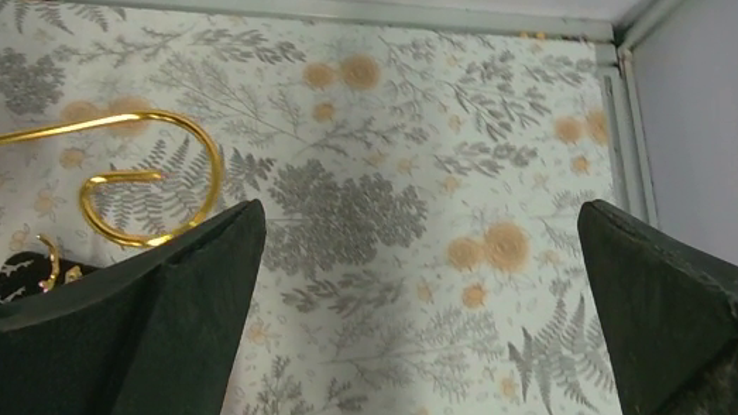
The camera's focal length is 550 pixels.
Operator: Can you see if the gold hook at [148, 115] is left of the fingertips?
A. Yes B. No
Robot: A. Yes
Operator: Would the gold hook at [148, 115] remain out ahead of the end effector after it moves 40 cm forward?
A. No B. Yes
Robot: A. No
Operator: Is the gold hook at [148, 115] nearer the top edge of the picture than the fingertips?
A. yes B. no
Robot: A. yes
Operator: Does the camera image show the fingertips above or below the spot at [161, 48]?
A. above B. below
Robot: B. below
